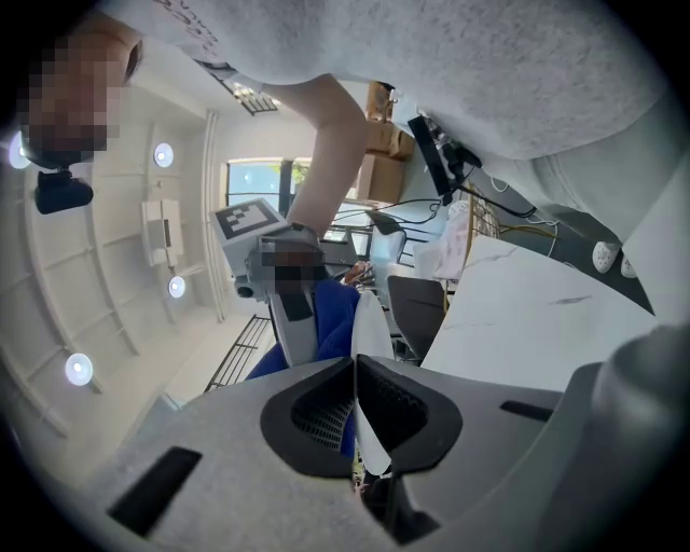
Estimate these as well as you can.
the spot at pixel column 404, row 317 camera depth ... 66cm
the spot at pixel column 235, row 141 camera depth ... 306cm
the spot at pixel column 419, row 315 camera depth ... 68cm
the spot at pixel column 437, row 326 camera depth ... 67cm
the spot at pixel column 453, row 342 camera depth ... 40cm
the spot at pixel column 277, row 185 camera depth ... 393cm
